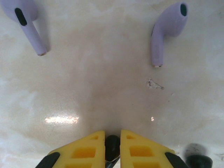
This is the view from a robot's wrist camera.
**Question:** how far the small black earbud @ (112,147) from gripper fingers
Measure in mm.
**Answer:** 8 mm.

